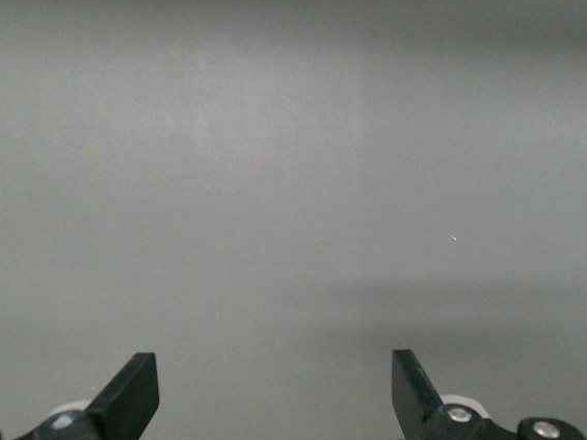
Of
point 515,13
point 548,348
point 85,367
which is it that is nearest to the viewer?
point 515,13

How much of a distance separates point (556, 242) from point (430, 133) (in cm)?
22.1

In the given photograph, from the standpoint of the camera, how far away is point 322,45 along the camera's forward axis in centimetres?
51.7

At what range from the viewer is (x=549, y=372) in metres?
0.535

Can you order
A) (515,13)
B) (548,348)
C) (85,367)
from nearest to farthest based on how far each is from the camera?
1. (515,13)
2. (548,348)
3. (85,367)

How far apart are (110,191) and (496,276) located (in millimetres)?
532

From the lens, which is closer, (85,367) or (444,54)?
(444,54)

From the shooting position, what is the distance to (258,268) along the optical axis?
547 mm

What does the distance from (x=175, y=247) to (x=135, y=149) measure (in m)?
0.141

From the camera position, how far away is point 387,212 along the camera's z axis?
0.530m

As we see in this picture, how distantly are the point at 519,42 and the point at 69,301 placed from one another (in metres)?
0.694

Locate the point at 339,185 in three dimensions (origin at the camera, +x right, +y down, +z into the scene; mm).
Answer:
(60, -45, 531)

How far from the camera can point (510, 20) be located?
500mm

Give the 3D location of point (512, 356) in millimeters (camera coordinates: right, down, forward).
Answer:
(299, 186, 536)

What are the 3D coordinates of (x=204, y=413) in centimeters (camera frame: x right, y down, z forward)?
(-12.7, 27.6, 57.0)

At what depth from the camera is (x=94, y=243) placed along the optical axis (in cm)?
55.9

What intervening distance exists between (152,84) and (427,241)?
0.419 m

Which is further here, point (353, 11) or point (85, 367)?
point (85, 367)

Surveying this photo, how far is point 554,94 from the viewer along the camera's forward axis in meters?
0.504

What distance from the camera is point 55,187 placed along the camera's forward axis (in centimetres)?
55.5

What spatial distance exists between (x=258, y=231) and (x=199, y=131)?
15.3 cm

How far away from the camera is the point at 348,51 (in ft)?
1.691
